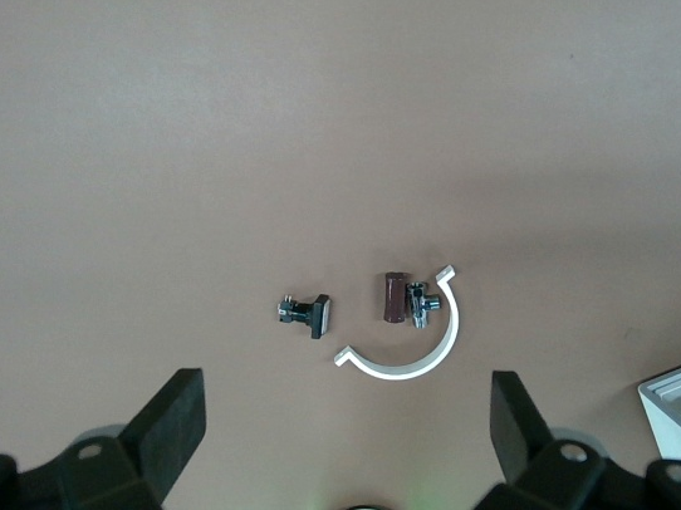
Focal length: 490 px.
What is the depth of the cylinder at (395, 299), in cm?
64.0
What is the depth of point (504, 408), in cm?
13.5
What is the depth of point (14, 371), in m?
0.648
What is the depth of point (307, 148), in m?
0.611
